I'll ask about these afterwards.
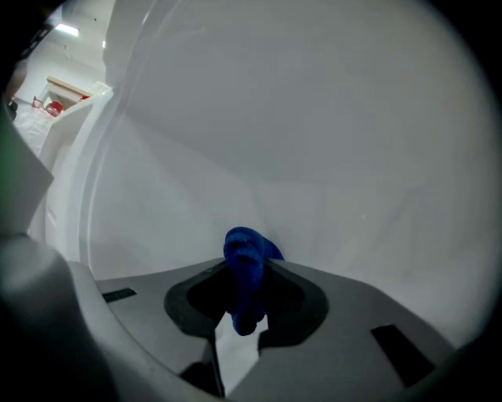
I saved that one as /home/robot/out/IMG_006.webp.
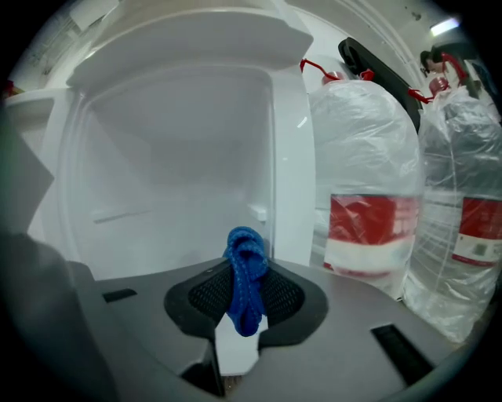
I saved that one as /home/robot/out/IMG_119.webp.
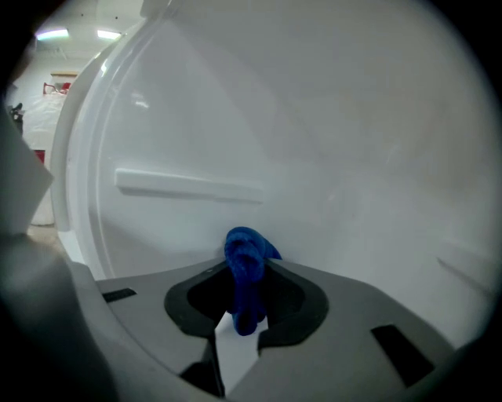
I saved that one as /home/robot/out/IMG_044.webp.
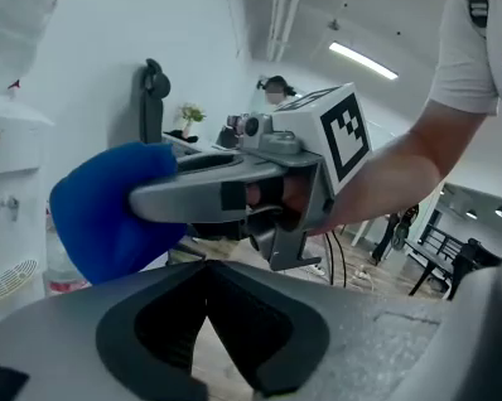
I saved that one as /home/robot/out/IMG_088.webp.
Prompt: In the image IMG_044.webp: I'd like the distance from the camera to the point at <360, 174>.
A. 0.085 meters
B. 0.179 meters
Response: A. 0.085 meters

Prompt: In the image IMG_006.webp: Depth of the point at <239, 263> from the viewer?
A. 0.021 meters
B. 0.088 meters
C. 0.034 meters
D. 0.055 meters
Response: B. 0.088 meters

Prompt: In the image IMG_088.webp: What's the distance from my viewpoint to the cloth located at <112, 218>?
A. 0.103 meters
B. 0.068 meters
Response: A. 0.103 meters

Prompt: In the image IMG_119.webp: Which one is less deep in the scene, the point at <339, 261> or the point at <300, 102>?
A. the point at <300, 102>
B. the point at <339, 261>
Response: A. the point at <300, 102>

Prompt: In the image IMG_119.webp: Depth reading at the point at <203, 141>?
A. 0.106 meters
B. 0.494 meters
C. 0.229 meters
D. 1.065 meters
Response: C. 0.229 meters

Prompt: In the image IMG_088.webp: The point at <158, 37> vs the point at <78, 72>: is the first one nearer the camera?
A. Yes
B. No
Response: B. No

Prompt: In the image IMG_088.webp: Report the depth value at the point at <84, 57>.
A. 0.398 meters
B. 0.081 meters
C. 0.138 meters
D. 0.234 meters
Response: A. 0.398 meters

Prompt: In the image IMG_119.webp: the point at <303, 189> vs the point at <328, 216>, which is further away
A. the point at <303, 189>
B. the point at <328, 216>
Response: B. the point at <328, 216>

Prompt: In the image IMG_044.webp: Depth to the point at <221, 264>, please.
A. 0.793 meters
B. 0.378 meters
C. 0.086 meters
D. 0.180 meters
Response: C. 0.086 meters

